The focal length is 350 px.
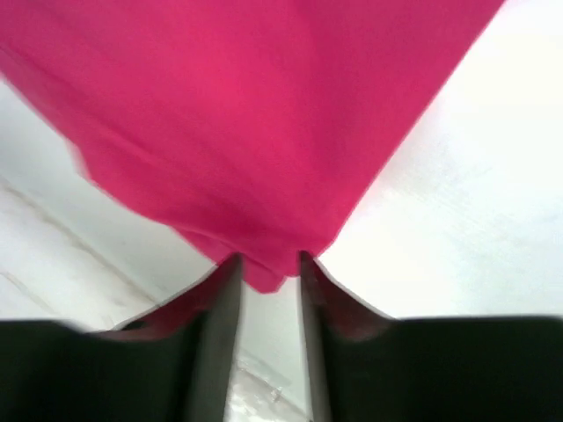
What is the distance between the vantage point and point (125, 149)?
26.6cm

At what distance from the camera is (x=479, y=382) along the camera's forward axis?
0.03m

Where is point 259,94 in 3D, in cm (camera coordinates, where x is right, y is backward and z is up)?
(-1.6, -23.2, 8.0)

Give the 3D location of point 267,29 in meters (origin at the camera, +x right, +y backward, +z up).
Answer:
(-0.010, -0.217, 0.116)

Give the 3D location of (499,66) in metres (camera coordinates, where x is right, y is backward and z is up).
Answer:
(0.126, -0.200, 0.086)

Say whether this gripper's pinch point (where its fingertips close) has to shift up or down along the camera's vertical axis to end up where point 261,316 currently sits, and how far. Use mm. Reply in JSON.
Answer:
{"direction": "down", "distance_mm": 68}

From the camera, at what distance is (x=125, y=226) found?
0.995 ft

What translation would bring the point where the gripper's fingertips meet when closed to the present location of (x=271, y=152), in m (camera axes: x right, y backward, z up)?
(-0.003, -0.091, 0.061)

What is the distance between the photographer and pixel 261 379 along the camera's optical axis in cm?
30.8

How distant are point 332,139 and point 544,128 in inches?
4.92

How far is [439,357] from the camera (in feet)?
0.10

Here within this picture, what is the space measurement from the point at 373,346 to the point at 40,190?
36.9cm

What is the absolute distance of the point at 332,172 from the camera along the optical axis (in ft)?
0.77

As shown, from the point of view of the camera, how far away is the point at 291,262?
0.852 ft

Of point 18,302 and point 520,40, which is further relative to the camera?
point 18,302

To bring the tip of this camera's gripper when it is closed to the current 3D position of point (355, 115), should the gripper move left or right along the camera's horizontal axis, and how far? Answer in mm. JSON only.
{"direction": "right", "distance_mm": 51}

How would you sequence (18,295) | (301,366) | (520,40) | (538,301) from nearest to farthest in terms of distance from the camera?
(520,40) → (538,301) → (301,366) → (18,295)

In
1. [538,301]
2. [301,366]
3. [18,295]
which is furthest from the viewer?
[18,295]

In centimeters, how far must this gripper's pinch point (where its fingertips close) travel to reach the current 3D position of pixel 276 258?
11.2

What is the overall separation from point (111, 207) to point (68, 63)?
117mm

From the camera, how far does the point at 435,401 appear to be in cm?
2.9

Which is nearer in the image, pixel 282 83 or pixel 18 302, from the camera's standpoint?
pixel 282 83

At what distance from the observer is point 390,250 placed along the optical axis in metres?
0.25

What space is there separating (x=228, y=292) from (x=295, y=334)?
202 mm

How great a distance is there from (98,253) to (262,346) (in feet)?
0.57

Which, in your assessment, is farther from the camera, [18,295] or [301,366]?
[18,295]
